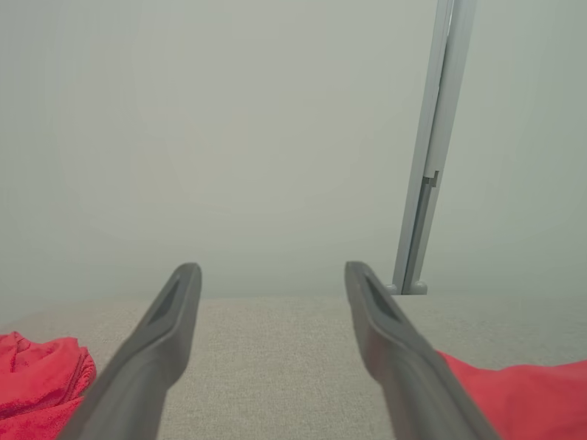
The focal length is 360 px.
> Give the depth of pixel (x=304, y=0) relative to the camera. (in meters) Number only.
0.649
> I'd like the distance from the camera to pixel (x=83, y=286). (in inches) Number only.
29.3
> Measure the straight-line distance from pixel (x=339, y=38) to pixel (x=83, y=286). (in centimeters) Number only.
71.2
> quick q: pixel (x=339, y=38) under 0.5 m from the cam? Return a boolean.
false
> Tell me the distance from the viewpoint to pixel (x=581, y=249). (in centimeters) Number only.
87.7
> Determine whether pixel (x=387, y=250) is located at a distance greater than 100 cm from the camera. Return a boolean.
false
